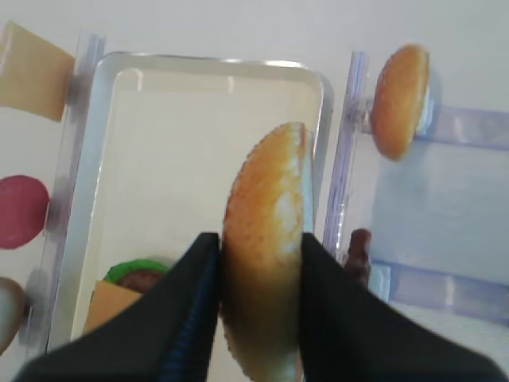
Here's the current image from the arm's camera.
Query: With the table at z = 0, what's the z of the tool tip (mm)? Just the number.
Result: 261
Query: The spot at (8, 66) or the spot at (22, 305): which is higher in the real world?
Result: spot at (8, 66)
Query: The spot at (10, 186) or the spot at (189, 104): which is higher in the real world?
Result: spot at (10, 186)
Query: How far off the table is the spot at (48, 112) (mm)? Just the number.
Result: 32
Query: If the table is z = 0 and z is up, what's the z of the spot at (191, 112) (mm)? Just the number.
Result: 0
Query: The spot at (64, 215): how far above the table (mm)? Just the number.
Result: 21
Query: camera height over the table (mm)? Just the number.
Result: 380
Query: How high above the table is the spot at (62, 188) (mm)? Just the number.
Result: 18
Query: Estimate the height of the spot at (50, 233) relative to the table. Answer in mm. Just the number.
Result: 17
